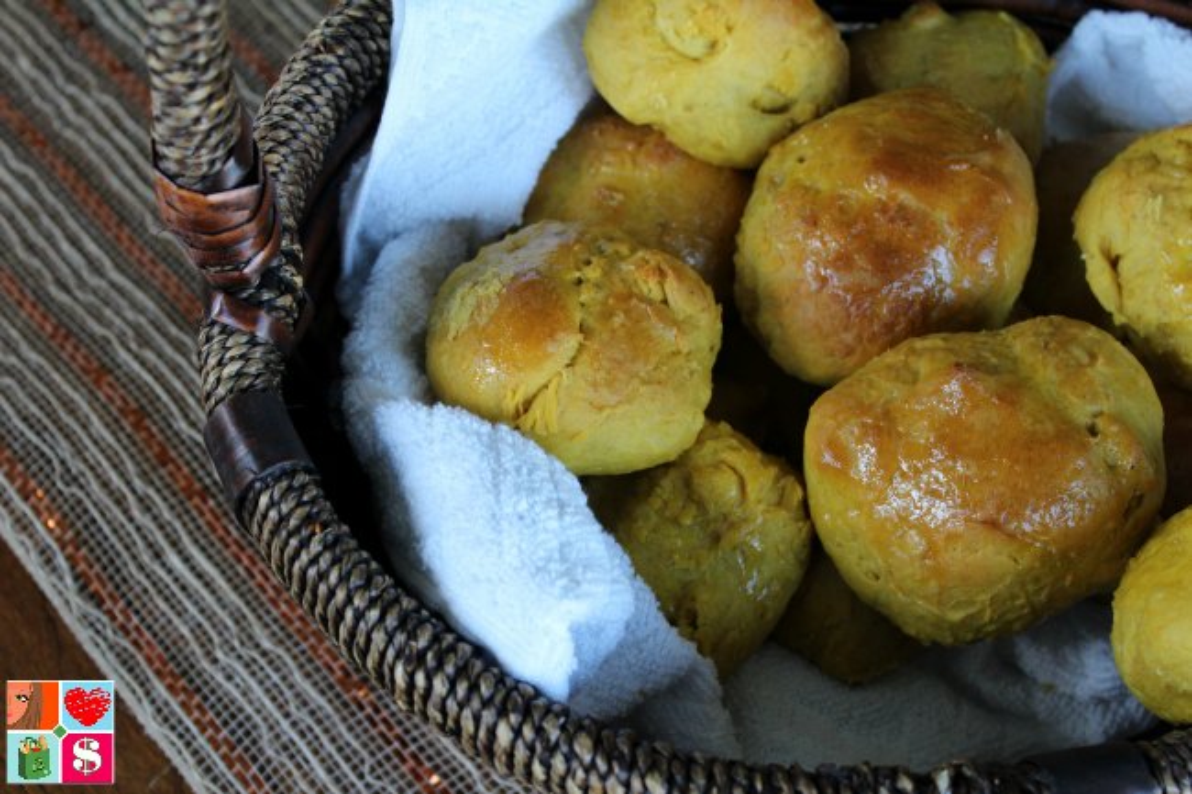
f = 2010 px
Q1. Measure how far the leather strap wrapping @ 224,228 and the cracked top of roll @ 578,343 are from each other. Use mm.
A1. Around 78 millimeters, point to point.

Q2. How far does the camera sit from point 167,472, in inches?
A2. 21.3 inches.

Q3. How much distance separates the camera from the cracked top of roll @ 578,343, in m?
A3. Somewhere near 0.423 meters.

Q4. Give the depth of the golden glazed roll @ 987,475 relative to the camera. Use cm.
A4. About 40.9 centimeters.

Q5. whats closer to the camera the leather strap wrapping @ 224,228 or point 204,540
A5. It's the leather strap wrapping @ 224,228.

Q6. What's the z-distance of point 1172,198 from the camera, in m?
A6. Roughly 0.433 meters.

